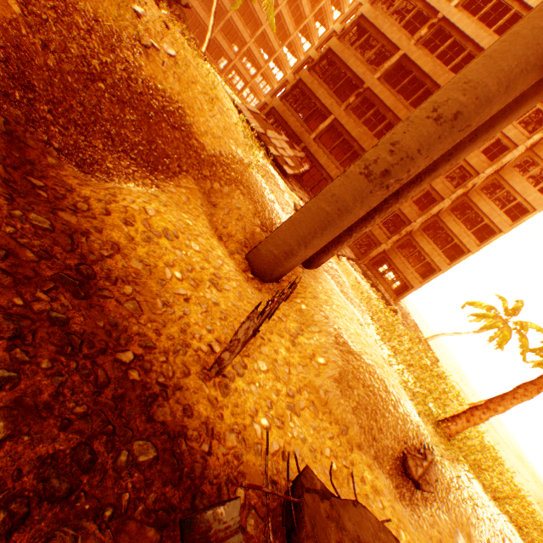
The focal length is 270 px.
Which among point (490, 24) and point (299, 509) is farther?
point (490, 24)

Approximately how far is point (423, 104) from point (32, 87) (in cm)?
864

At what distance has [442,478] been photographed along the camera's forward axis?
7723 mm

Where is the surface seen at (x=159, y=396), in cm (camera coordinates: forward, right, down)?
(360, -148, 166)

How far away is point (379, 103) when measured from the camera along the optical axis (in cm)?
2022

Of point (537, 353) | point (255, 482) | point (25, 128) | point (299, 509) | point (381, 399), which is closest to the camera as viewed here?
point (299, 509)

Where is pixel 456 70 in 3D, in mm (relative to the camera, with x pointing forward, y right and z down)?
(21312, 14552, -15751)

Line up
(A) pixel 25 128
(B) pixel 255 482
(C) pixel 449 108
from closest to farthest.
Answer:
1. (B) pixel 255 482
2. (A) pixel 25 128
3. (C) pixel 449 108

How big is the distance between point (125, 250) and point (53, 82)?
3890 millimetres

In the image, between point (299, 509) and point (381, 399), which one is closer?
point (299, 509)

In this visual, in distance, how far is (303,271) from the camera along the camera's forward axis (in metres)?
11.0

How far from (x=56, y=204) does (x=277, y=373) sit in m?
5.34

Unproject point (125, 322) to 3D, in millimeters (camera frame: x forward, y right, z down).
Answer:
(3953, -2119, 747)

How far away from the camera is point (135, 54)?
7.29 metres

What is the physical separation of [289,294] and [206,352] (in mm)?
4511

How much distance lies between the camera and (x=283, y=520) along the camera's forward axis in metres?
3.44

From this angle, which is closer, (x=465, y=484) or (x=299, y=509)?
(x=299, y=509)

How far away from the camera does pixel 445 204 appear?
74.1ft

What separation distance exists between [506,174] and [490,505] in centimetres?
2732

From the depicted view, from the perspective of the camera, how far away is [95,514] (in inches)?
90.0

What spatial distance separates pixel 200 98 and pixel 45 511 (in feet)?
36.3

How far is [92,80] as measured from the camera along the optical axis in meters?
6.21

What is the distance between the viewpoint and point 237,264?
8.79 metres
